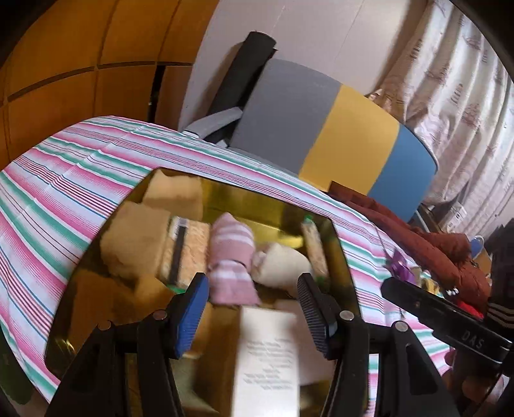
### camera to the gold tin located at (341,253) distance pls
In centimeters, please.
about 23.8 centimeters

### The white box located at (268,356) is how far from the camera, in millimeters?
about 122 millimeters

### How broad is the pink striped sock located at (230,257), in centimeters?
about 4.8 centimeters

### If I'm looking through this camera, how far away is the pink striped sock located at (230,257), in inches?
about 7.8 inches

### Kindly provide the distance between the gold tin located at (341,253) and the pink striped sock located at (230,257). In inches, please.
about 5.7 inches

